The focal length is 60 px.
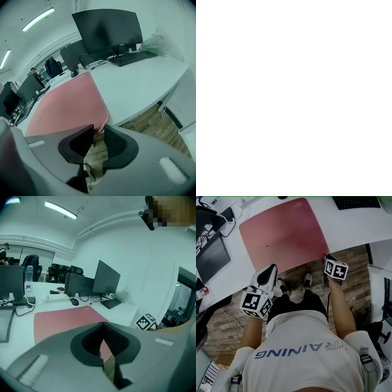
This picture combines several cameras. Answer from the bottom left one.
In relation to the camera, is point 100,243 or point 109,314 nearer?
point 109,314

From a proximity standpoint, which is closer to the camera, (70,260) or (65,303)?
(65,303)

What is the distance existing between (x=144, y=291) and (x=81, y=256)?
277.5cm

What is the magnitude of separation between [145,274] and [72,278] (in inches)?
47.83

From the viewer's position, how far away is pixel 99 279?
62.5cm

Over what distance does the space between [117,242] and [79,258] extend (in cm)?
182.0

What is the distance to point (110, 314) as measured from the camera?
1.674ft

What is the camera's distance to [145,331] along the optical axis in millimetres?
57

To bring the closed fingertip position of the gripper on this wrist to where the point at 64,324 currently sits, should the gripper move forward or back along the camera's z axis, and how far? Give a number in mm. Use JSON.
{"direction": "forward", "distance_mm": 167}

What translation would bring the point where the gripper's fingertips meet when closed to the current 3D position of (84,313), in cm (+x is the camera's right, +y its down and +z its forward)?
(-12.5, 9.5, 31.7)

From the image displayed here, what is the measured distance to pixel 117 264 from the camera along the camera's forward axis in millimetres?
1247

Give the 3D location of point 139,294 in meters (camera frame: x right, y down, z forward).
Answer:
(0.797, 0.012, 0.939)

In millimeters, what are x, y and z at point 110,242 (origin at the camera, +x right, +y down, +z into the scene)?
(354, -1529, 1352)

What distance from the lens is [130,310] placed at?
2.357 feet

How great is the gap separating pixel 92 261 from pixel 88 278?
4.890 ft

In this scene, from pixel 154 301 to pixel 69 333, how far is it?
1.25 meters

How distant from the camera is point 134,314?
2.077ft

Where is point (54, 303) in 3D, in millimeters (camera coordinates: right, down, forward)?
(-356, 77, 418)

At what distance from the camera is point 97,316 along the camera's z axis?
429mm

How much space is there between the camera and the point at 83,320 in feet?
1.16

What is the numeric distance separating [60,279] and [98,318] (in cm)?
167.7

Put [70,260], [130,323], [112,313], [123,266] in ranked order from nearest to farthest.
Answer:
[130,323] < [112,313] < [123,266] < [70,260]

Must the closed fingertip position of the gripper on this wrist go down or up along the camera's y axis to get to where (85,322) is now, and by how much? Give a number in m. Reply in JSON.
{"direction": "down", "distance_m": 0.128}

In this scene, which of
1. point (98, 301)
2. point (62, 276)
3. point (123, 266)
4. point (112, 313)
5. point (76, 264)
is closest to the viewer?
point (112, 313)

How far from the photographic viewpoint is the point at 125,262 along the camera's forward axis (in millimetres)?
1115

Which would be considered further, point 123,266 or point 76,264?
point 76,264

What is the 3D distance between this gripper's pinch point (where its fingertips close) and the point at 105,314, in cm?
41.2
